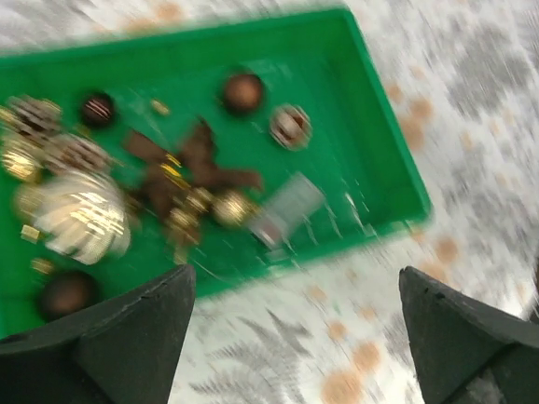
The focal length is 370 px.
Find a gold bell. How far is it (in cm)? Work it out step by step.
Pixel: (233, 208)
Edge pixels: (217, 195), (245, 221)
Span in pixels = sqrt((245 - 217)^2 + (221 - 195)^2) = 38 px
Physical span: about 3.5 cm
Depth = focal length * physical span / span in pixels = 370 * 3.5 / 38 = 34.1 cm
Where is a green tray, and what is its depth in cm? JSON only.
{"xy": [310, 56], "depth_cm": 41.7}
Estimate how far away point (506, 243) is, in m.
0.418
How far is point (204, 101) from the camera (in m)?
0.382
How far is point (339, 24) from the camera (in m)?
0.378
